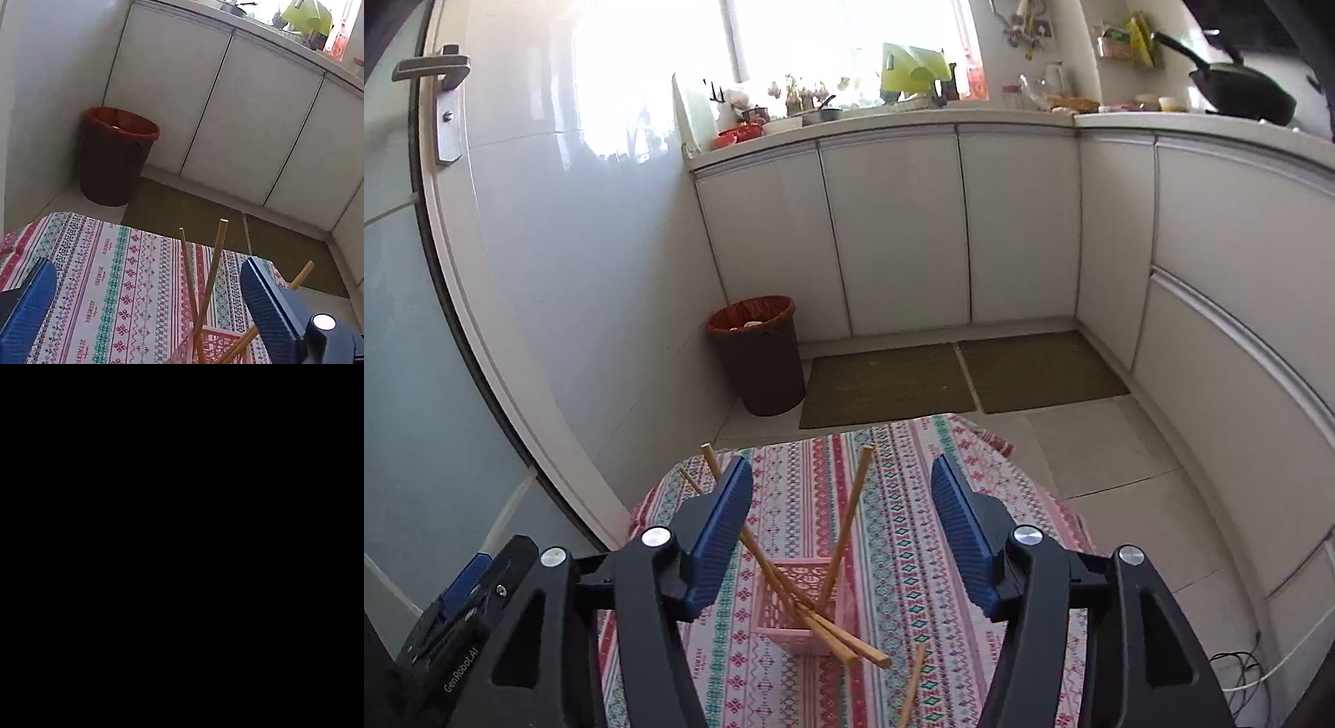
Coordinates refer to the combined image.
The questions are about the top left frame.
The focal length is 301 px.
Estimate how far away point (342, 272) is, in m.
1.117
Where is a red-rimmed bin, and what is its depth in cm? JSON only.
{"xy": [116, 155], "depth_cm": 99.9}
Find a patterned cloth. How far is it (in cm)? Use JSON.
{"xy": [97, 306], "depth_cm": 41.5}
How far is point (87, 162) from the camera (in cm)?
105.5
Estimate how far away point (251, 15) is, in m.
1.438
